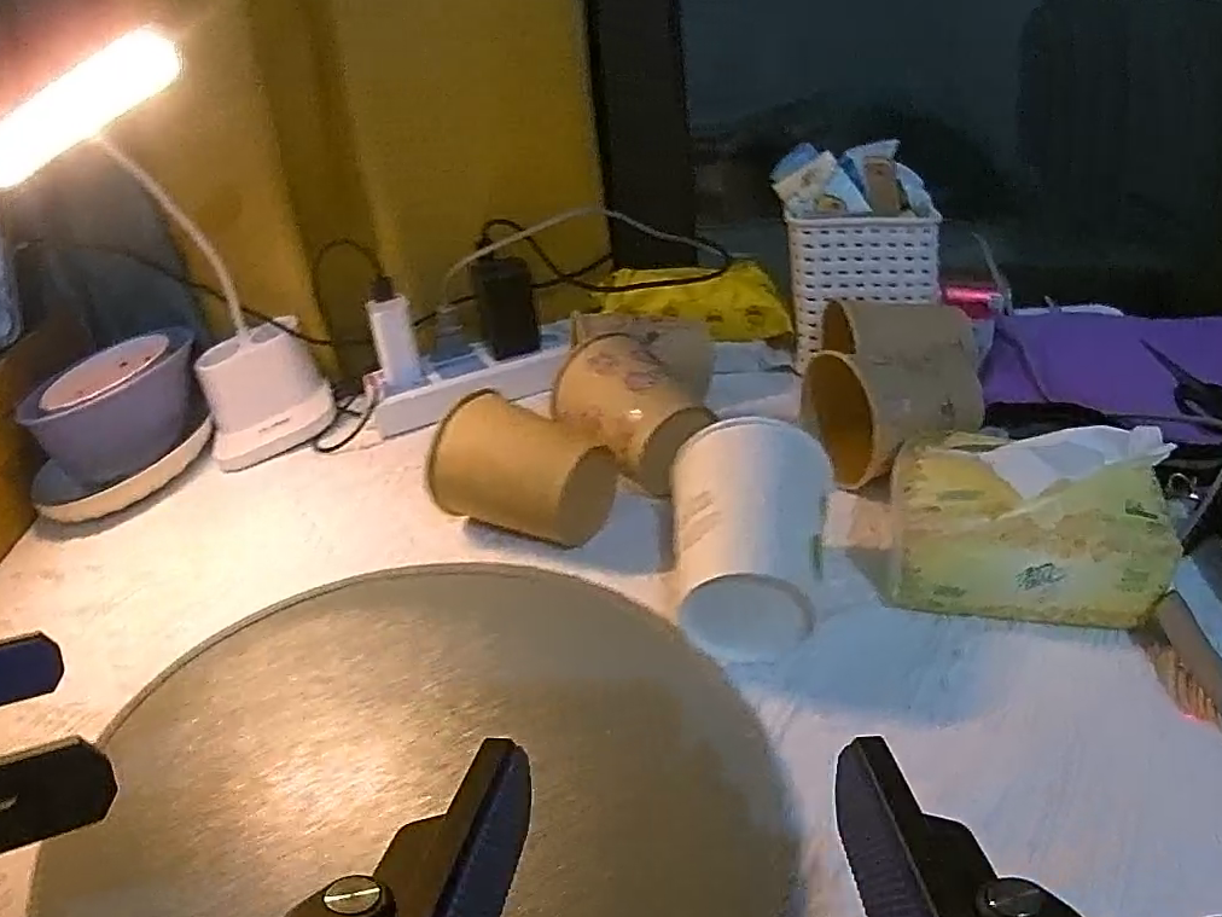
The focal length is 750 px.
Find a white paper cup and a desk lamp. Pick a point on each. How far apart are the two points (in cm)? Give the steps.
White paper cup: at (749, 480), depth ≈ 29.0 cm
Desk lamp: at (266, 392), depth ≈ 49.8 cm
Gap in the image plane ≈ 35.9 cm
Depth gap = 49.8 − 29.0 = 20.8 cm
Total distance = √(gap in the image plane² + depth gap²) = √(35.9² + 20.8²) = 41.5 cm
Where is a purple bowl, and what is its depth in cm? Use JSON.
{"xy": [132, 424], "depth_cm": 42.6}
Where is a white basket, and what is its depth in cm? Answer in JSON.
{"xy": [843, 255], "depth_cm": 44.2}
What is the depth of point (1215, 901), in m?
0.18
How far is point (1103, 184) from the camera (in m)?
0.62
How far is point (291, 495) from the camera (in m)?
0.44
